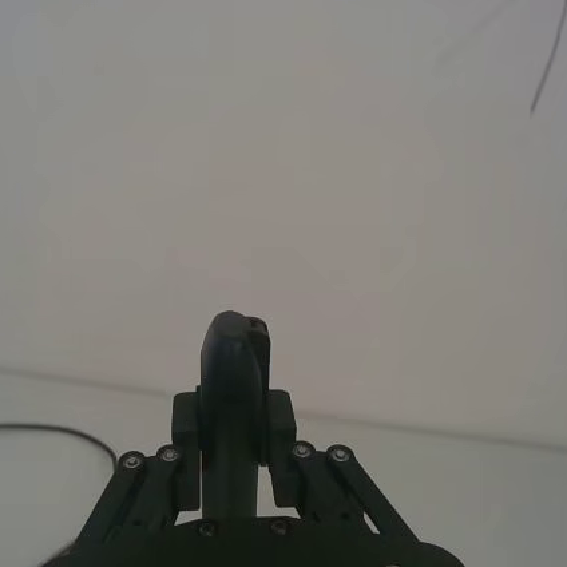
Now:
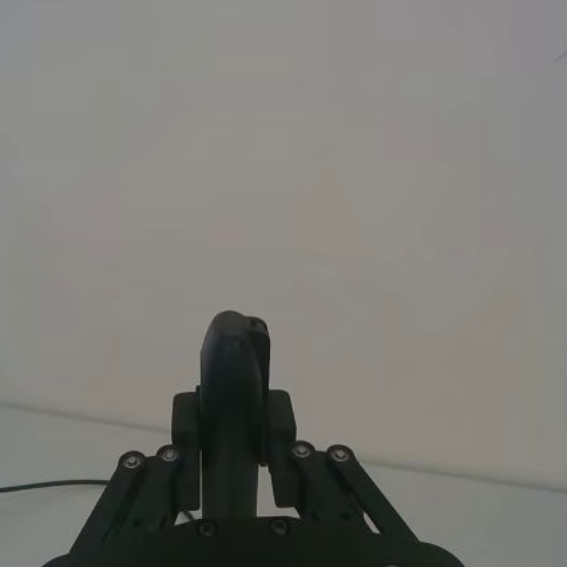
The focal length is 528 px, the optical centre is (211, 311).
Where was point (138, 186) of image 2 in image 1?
[77, 145]
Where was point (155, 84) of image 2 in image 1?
[100, 49]
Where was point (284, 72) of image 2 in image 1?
[219, 50]
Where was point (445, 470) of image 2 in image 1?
[343, 420]
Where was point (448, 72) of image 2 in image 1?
[359, 65]
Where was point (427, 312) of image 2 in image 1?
[333, 276]
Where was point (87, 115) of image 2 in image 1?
[31, 72]
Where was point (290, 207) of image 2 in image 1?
[219, 175]
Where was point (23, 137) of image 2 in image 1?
out of view
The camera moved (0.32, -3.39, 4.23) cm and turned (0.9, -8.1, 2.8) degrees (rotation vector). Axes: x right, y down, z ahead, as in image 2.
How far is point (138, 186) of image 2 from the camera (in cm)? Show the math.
Match in image 1: (77, 145)
Lens distortion: small
With the camera's turn undone = (77, 145) rotated by (-0.9, 8.1, -2.8) degrees = (147, 163)
Parallax in y = 163 - 186 = -23 px
Pixels from centre = 163 - 311 = -148 px
Depth = (focal length · move down - pixels from centre · move ahead) / parallax = (528 · (-3.39) - (-148) · 4.23) / (-23) = (-1789.92 - (-626.04)) / (-23) = -1163.88 / (-23) = 50.6 cm
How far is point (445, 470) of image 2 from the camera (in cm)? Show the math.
Match in image 1: (343, 420)
Lens distortion: small
With the camera's turn undone = (343, 420) rotated by (-0.9, 8.1, -2.8) degrees = (432, 425)
Parallax in y = 425 - 470 = -45 px
Pixels from centre = 425 - 311 = 114 px
Depth = (focal length · move down - pixels from centre · move ahead) / parallax = (528 · (-3.39) - 114 · 4.23) / (-45) = (-1789.92 - 482.22) / (-45) = -2272.14 / (-45) = 50.5 cm
